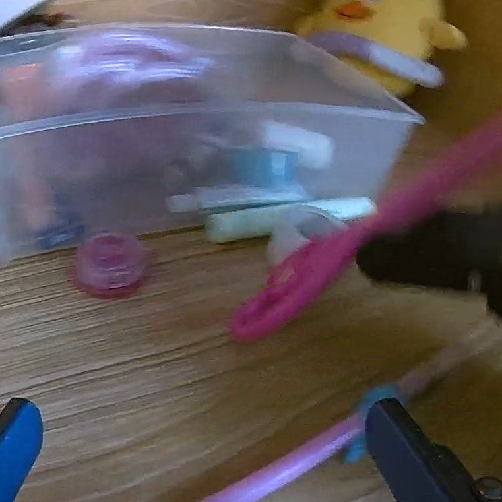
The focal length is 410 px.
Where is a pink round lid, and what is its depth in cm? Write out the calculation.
Location: (108, 273)
Edge pixels: (72, 263), (145, 268)
Apparent size = √((145 - 72)² + (268 - 263)²) = 73 px
True size ≈ 3.4 cm
Distance = focal length × true size / apparent size = 410 × 3.4 / 73 = 19.1 cm
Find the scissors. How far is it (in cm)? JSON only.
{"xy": [336, 252], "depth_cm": 13.2}
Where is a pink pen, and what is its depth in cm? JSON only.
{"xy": [268, 477], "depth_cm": 12.9}
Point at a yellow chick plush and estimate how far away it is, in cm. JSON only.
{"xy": [380, 22], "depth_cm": 31.8}
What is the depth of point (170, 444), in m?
0.14
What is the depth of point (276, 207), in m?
0.22
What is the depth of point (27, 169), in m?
0.15
